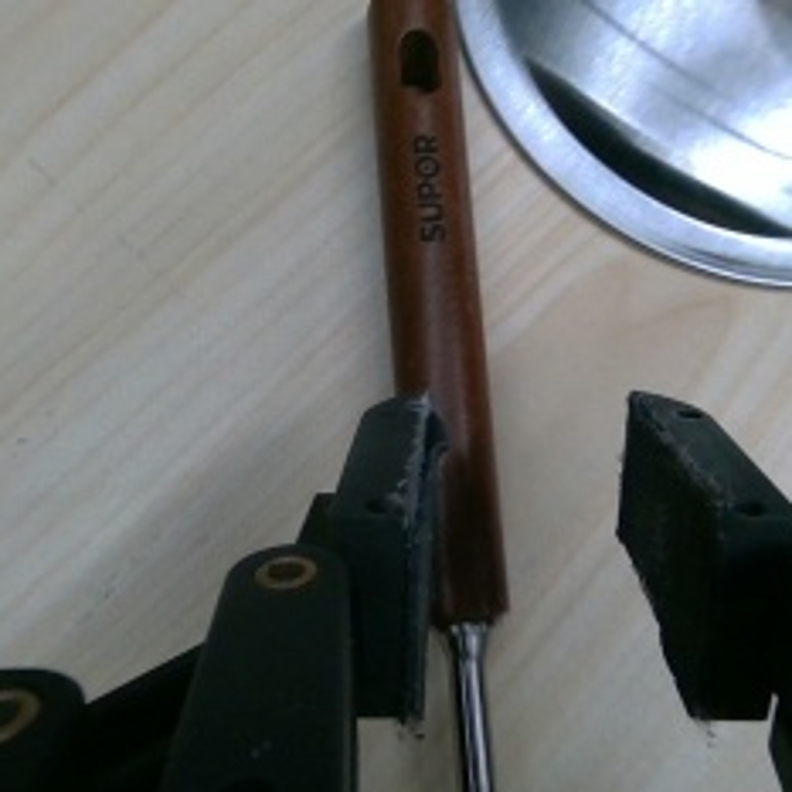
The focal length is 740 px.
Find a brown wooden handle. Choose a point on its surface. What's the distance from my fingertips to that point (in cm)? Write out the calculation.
Where the fingertips would meet: pixel (528, 457), depth ≈ 11.4 cm
Brown wooden handle: pixel (433, 287), depth ≈ 14.3 cm
Ahead = object depth − fingertip depth = 14.3 − 11.4 = 2.9 cm
Right of the fingertips ≈ -1.6 cm
Down from the fingertips ≈ -3.1 cm
Straight-line distance = √(ahead² + right² + down²) = √(2.9² + (-1.6)² + (-3.1)²) = 4.5 cm
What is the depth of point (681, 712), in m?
0.144
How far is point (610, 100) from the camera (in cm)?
16.1
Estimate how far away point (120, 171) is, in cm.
15.4
